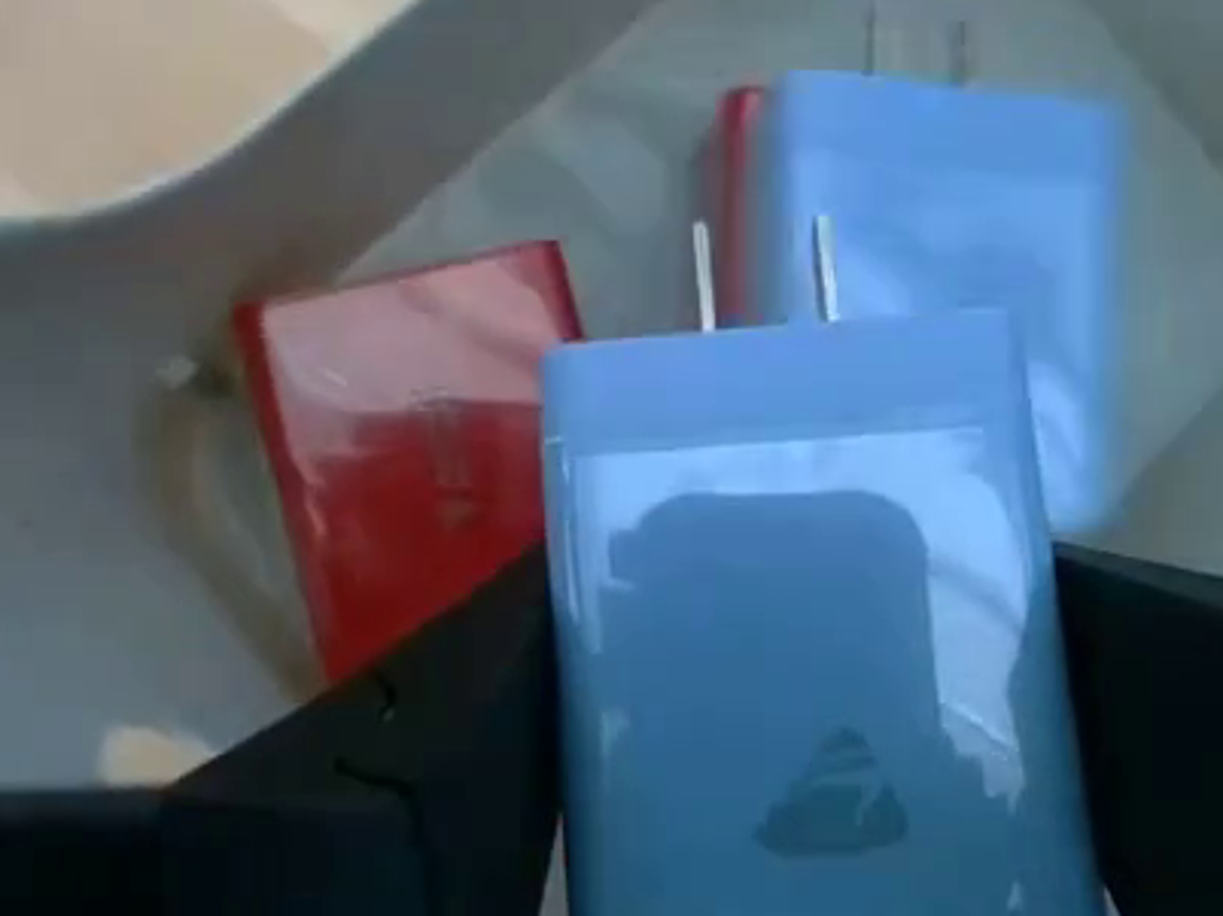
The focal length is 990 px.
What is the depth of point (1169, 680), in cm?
7.3
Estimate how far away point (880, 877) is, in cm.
7.7
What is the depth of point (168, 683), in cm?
15.1
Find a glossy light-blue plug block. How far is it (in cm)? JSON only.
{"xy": [825, 820], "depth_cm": 7.8}
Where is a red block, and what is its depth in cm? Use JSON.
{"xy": [393, 360], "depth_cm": 13.1}
